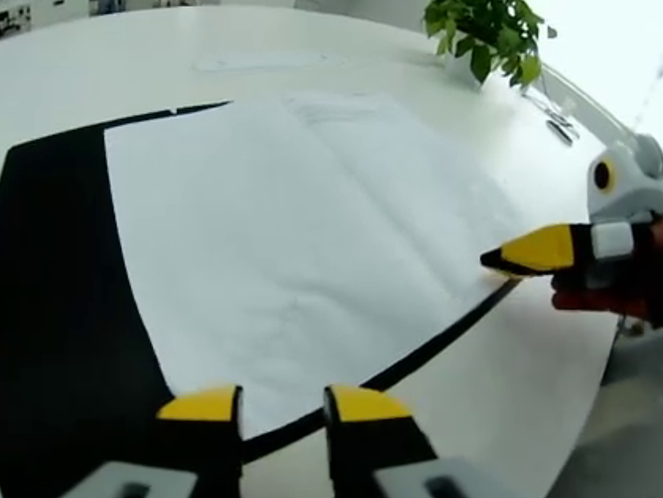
| sensor-to-potted plant at (483,13) distance | 63.6 cm |
| farther target (the point at (414,440), the point at (134,165)) | The point at (134,165) |
| depth at the point at (534,340) | 23.2 cm |
| depth at the point at (469,362) | 20.3 cm |
| the point at (22,237) depth | 15.8 cm |
| camera range to the point at (54,113) | 25.5 cm |
| the point at (382,136) distance from lens | 35.4 cm |
| line length the potted plant at (483,13) to the point at (22,237) | 98.7 cm |
